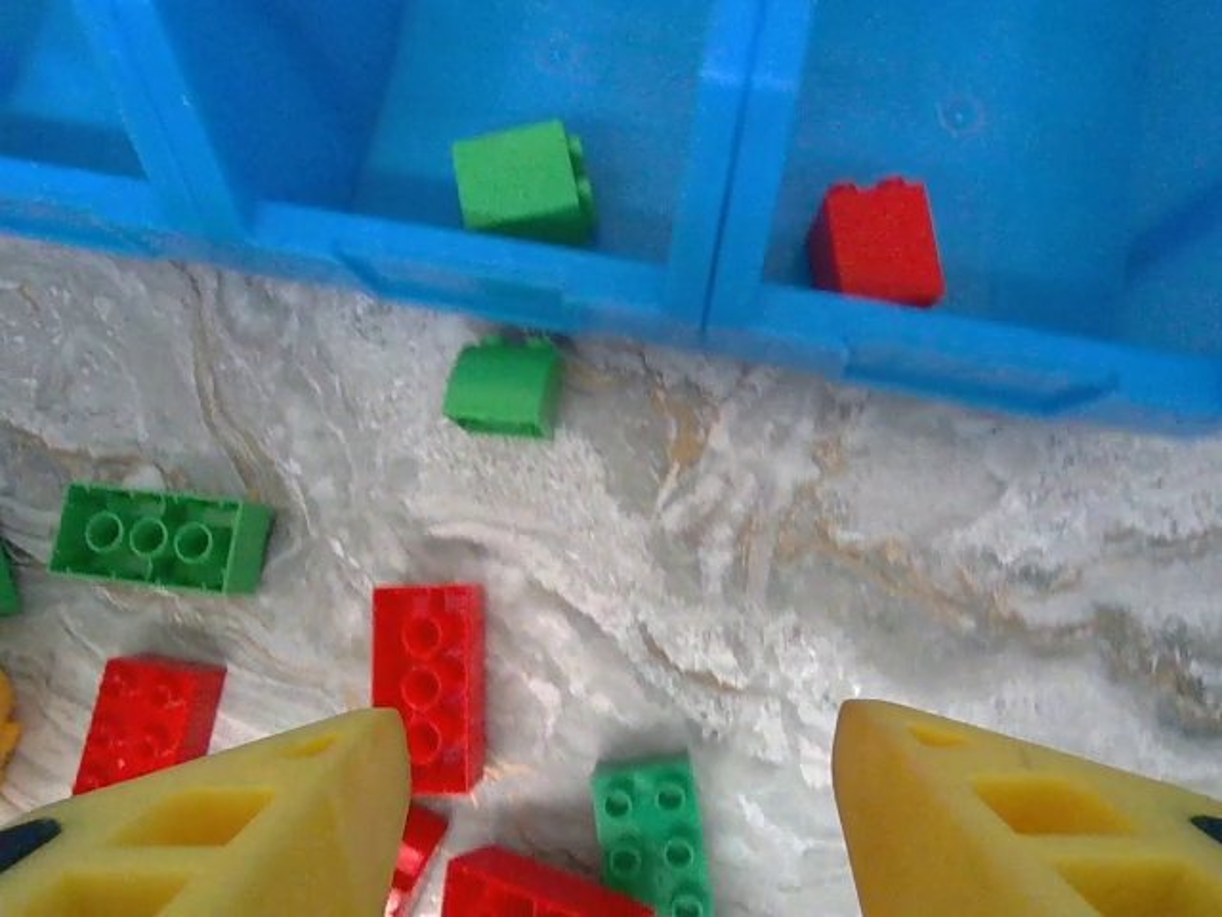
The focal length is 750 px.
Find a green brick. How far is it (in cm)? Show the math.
Position in the image: (167, 539)
Endpoints: (60, 527), (265, 551)
Apparent size = sqrt((265 - 60)**2 + (551 - 527)**2) = 206 px
True size ~ 6.7 cm
Distance from the camera = focal length * true size / apparent size = 750 * 6.7 / 206 = 24.4 cm
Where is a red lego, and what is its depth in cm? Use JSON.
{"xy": [155, 711], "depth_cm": 24.1}
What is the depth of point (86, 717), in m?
0.26
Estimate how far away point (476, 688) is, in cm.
24.0
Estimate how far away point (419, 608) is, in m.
0.24
